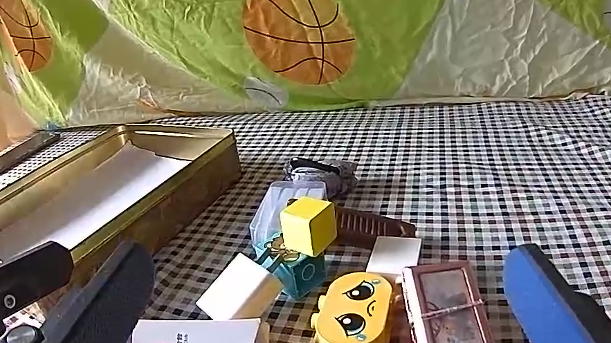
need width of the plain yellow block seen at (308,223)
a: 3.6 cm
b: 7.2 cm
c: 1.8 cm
a
